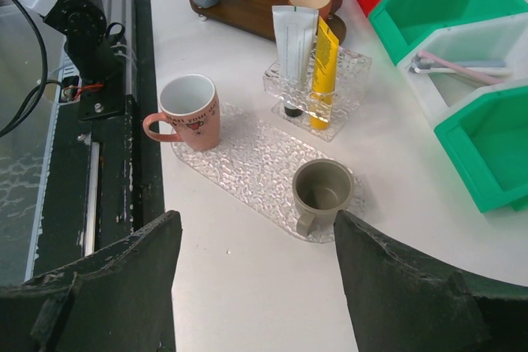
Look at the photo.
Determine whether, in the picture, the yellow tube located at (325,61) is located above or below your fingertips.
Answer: above
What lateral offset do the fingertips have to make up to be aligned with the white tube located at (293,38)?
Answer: 0.038 m to the right
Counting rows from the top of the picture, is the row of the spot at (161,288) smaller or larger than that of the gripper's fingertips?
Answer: larger
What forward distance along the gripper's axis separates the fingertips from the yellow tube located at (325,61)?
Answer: 0.242 m
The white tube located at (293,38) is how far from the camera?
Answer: 0.362 m
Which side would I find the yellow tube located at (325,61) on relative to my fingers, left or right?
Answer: right
